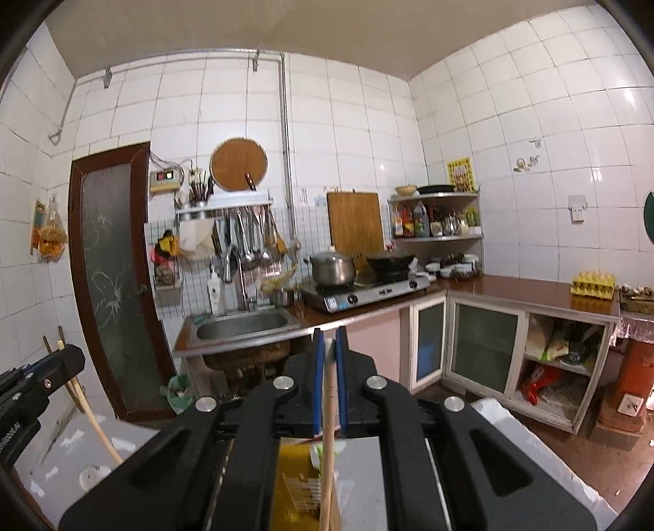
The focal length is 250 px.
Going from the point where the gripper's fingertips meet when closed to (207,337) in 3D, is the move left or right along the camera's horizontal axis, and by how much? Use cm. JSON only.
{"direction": "left", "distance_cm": 54.8}

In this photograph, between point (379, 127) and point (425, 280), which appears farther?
point (379, 127)

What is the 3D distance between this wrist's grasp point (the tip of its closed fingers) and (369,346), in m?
1.259

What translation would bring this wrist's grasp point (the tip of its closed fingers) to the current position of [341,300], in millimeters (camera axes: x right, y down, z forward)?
(68, 122, 1094)

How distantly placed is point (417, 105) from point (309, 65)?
1.137 meters

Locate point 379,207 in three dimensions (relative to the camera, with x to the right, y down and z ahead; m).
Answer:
(0.399, -0.470, 1.878)

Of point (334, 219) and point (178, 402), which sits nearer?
point (178, 402)

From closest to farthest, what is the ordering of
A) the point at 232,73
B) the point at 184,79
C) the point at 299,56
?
the point at 184,79 < the point at 232,73 < the point at 299,56

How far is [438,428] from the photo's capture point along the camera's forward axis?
6.2 centimetres

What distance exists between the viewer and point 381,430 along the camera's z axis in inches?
2.50

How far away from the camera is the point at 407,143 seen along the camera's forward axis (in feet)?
6.620

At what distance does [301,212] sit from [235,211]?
0.446 metres

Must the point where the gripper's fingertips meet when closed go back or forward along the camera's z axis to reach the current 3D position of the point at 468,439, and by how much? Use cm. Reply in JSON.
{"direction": "back", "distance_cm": 7.9}

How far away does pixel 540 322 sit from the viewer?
3.115 ft

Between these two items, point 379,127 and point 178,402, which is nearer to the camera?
point 178,402

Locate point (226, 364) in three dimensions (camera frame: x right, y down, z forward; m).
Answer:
(-0.456, 0.433, 1.015)

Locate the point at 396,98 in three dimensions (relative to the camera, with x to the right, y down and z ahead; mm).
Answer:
(656, -1630, 1950)

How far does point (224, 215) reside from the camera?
1364mm

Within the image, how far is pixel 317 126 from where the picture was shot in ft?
5.388

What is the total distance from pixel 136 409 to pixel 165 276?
1.103 meters

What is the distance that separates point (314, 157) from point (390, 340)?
1309mm

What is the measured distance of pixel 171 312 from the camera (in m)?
1.320

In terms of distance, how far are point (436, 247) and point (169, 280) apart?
204.8 cm

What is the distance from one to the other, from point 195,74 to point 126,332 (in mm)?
1841

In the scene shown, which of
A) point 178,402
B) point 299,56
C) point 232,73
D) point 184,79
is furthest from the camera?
point 299,56

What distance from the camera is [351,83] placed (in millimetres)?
1737

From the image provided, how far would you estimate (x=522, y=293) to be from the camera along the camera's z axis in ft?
3.625
